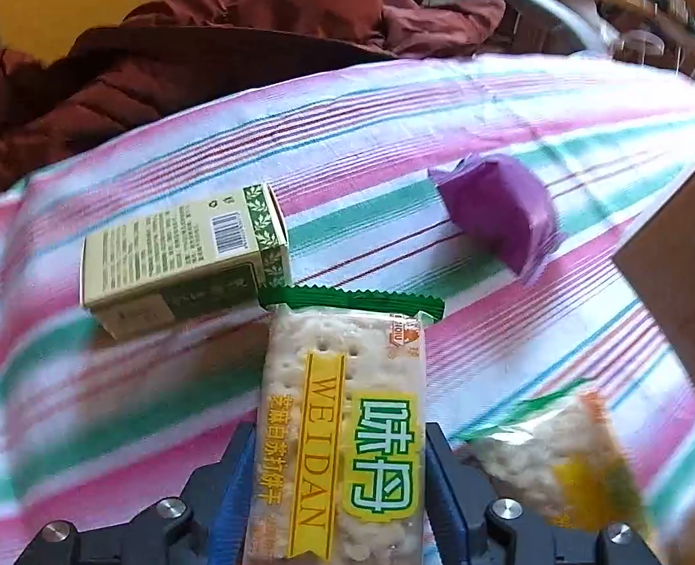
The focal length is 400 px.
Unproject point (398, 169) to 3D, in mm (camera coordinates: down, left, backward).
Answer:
(-55, -25, -188)

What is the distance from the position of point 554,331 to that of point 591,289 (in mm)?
36

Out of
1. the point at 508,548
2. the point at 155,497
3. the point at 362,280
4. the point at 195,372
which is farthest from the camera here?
the point at 362,280

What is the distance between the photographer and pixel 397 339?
120 millimetres

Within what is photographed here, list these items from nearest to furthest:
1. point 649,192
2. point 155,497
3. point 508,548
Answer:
1. point 508,548
2. point 155,497
3. point 649,192

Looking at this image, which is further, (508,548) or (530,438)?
(530,438)

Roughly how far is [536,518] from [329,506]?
0.171 ft

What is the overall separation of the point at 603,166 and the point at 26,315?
0.328 m

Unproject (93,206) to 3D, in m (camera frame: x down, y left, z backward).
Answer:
(-0.041, 0.124, -0.167)

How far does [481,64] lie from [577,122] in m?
0.083

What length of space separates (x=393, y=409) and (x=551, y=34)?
0.598 meters

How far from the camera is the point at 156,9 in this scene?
0.825 feet

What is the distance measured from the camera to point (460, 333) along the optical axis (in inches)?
5.74

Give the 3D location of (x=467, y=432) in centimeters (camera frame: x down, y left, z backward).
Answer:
(5.1, -4.2, -12.7)

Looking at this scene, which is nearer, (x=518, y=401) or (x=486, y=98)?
(x=518, y=401)

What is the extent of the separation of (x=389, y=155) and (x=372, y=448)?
0.468ft

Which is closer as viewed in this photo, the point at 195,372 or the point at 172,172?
the point at 195,372

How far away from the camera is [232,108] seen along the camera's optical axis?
8.22 inches

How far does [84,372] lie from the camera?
0.126m

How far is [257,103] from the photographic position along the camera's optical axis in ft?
0.696

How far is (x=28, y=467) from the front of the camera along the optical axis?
106 millimetres

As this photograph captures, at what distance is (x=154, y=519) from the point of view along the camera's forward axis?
65 millimetres

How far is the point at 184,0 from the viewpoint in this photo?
0.255 meters
